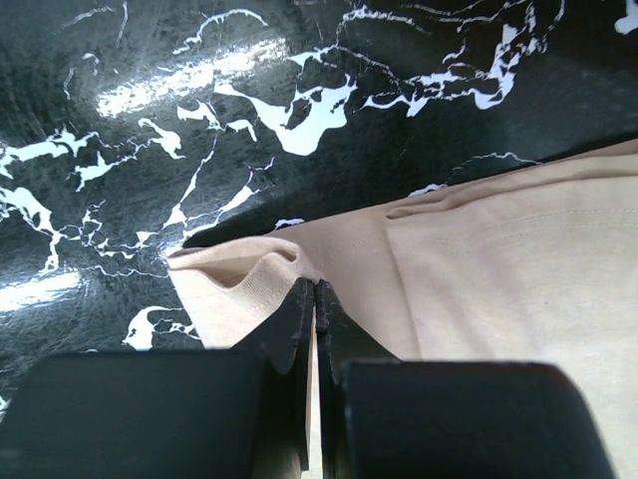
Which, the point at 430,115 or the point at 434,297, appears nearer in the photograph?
the point at 430,115

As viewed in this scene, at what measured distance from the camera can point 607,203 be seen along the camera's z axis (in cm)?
16.4

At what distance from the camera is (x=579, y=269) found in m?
0.18

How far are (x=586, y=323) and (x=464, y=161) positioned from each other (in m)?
0.10

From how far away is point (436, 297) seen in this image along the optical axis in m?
0.18

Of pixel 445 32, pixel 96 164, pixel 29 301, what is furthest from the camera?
pixel 29 301

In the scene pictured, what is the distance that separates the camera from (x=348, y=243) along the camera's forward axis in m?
0.18

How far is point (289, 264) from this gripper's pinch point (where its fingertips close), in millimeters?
20

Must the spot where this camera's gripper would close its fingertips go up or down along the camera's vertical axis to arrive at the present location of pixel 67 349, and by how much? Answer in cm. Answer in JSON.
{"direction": "down", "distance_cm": 3.9}

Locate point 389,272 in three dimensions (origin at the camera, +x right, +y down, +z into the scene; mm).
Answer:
(32, 14, 182)

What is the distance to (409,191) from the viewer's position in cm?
17.2

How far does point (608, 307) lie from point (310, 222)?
146 mm

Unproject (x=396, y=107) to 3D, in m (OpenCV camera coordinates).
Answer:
(0.032, -0.057, 0.161)

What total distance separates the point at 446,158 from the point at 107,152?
0.15 meters

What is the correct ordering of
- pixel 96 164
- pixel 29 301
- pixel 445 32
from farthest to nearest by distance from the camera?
pixel 29 301
pixel 96 164
pixel 445 32

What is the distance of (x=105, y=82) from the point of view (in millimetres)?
164

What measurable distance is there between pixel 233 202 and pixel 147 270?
5.8 centimetres

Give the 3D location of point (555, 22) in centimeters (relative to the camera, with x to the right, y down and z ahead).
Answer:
(9.1, -8.5, 14.8)

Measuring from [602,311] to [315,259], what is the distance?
0.14 metres

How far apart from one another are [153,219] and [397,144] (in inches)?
4.61

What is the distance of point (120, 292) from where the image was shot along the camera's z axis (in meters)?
0.20

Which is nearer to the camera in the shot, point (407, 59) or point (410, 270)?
point (407, 59)

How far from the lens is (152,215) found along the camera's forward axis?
18.2cm

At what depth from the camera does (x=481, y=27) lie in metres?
0.15

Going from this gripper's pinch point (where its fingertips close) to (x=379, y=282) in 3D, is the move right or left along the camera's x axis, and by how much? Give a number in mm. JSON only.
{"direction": "right", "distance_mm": 30}

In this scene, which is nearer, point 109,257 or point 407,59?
point 407,59

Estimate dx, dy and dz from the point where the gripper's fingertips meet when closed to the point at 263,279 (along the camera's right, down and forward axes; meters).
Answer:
(-0.022, -0.004, 0.018)
